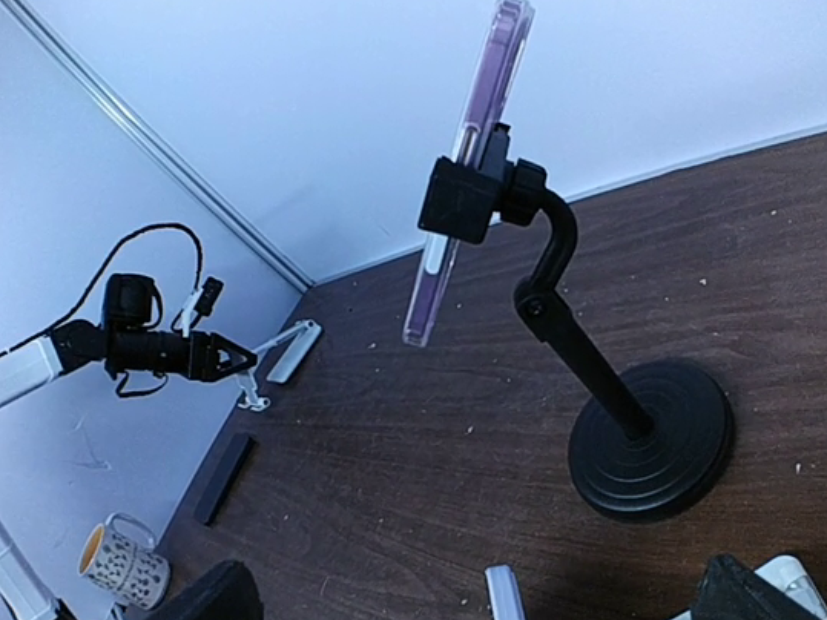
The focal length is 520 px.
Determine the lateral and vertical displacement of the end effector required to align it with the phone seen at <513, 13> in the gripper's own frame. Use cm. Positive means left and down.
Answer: -1.3, -11.8
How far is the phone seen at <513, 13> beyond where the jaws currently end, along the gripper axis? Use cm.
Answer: 11.5
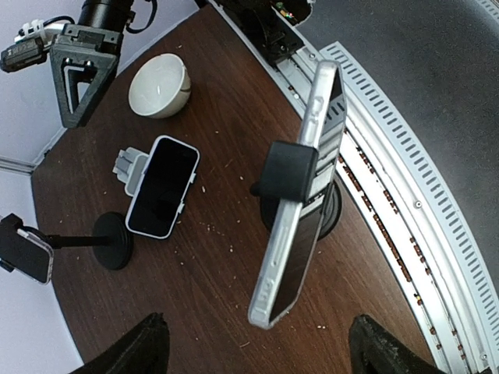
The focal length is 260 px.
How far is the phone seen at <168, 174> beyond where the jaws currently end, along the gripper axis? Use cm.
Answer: 28.9
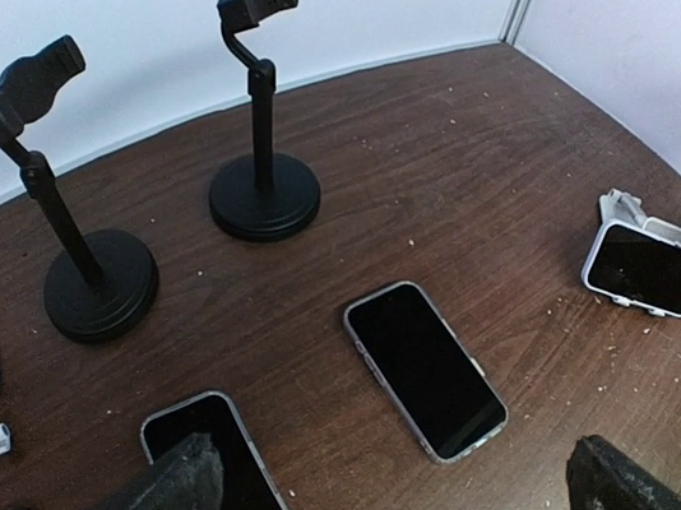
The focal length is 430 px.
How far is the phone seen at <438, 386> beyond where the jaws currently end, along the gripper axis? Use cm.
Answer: 18.4
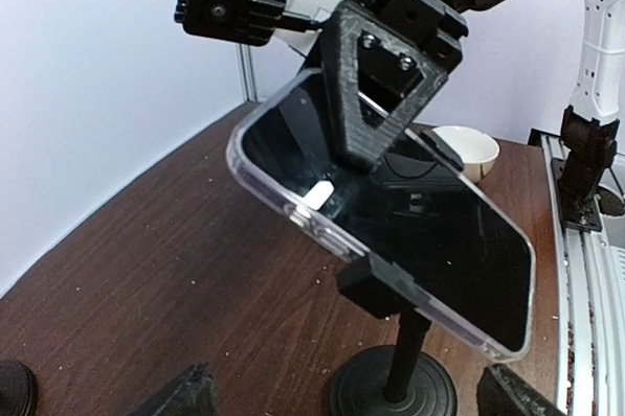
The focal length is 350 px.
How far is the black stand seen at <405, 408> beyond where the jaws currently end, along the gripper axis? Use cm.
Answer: 9.9
